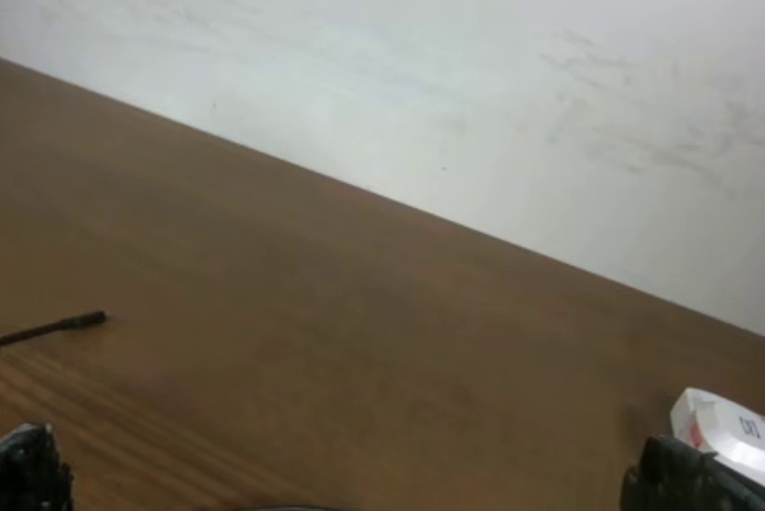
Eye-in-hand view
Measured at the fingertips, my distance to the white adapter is thirty-two centimetres.
